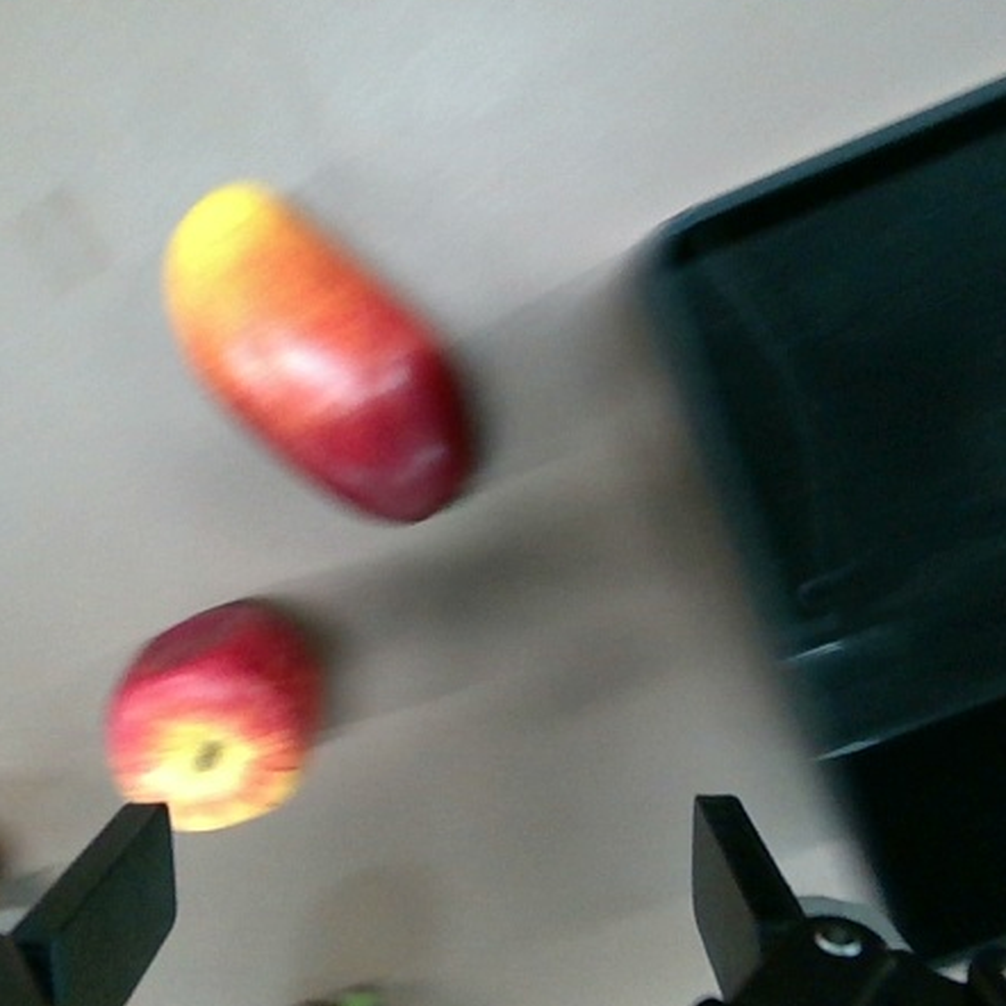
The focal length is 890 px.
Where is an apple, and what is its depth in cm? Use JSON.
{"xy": [212, 713], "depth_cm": 27.9}
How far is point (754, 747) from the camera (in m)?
0.35
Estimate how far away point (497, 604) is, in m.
0.34
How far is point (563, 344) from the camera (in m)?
0.31
